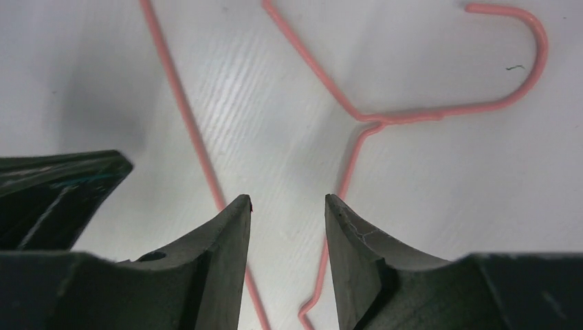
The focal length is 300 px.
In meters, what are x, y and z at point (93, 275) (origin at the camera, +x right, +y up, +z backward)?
(-0.023, -0.013, -0.035)

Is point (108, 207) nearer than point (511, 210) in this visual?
No

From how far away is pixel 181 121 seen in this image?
193 millimetres

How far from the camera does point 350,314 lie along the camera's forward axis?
0.268ft

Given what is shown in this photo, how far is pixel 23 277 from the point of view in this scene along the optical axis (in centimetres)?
3.3

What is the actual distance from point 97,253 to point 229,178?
12.9cm

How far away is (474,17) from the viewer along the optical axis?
0.159 meters

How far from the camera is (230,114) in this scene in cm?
18.8

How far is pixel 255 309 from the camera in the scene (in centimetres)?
23.1

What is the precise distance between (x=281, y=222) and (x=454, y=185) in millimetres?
115

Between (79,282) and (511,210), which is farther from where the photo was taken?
(511,210)

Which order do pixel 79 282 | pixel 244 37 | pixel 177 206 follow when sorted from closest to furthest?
pixel 79 282
pixel 244 37
pixel 177 206

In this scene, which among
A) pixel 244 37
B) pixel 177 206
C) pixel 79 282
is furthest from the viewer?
pixel 177 206

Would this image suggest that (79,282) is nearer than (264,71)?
Yes

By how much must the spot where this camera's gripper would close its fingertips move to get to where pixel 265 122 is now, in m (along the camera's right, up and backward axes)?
(-0.014, 0.044, -0.038)

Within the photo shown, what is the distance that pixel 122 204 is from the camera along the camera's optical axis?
21.5 cm

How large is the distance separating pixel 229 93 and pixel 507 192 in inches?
7.27

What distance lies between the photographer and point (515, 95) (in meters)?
0.168

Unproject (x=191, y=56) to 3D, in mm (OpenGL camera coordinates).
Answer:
(-60, 67, -180)

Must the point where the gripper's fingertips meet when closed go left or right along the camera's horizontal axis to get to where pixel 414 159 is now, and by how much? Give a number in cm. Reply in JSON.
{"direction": "right", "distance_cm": 7.9}

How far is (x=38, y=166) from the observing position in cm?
14.5

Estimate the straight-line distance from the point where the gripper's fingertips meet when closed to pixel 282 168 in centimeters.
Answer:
4.8

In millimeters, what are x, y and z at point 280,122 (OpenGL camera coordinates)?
(-6, 28, -186)

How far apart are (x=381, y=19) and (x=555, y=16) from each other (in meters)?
0.089

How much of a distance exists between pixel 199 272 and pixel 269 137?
0.435ft

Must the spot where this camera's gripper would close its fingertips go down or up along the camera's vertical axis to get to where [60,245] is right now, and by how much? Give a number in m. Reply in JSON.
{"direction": "down", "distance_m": 0.027}

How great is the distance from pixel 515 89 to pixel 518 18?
0.121 ft
